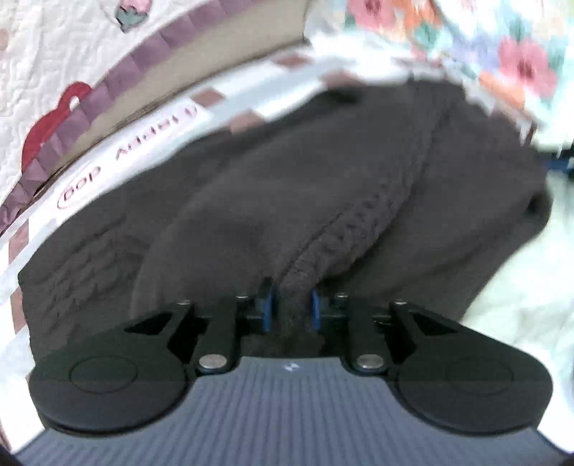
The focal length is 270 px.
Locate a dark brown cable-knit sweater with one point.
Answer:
[287,179]

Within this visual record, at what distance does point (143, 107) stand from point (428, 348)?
0.528 m

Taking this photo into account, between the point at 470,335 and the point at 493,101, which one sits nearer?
the point at 470,335

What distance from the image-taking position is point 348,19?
1.675 ft

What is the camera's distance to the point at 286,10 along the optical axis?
459mm

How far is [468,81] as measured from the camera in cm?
42.4

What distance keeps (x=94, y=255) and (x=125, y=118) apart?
27.9 centimetres

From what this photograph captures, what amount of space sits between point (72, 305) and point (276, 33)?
0.623 metres

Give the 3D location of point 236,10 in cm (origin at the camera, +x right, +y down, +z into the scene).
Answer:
(-10.3, -39.3, 38.0)

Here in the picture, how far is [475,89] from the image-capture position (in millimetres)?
420

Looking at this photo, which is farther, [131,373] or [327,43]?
[327,43]

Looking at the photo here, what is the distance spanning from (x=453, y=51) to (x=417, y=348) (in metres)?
0.687

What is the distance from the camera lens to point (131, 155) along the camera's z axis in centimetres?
35.6

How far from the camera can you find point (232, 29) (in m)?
0.419

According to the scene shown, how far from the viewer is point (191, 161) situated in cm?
31.6

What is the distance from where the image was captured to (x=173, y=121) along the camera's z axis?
15.48 inches

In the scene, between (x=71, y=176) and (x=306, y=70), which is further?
(x=306, y=70)

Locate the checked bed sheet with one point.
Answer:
[251,97]

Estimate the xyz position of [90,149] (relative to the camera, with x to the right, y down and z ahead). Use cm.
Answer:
(-36.7, -13.1, 37.9)
